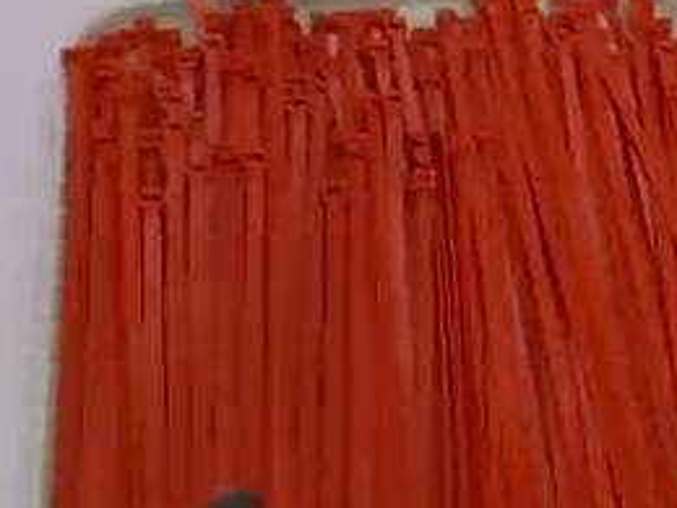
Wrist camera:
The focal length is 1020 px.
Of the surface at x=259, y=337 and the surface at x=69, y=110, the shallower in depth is the surface at x=259, y=337.
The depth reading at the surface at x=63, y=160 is 38.6 centimetres.
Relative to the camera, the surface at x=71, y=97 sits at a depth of 39.7 centimetres.
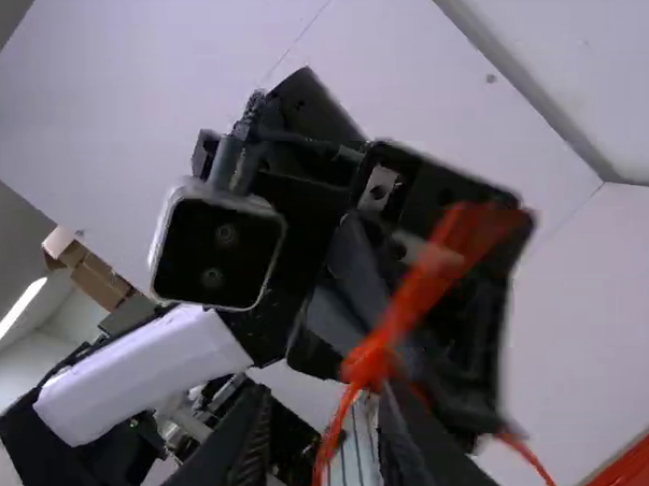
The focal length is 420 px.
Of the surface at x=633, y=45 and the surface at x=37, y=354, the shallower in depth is the surface at x=633, y=45.
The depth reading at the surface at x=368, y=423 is 82.1 centimetres.
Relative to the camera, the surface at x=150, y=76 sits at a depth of 75.3 centimetres.
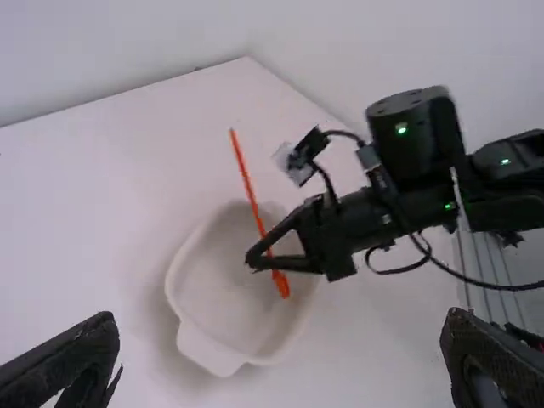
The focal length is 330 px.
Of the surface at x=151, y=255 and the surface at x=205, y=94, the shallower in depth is the surface at x=151, y=255.
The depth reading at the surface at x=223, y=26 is 71.2 centimetres.
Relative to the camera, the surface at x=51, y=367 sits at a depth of 6.8 centimetres.
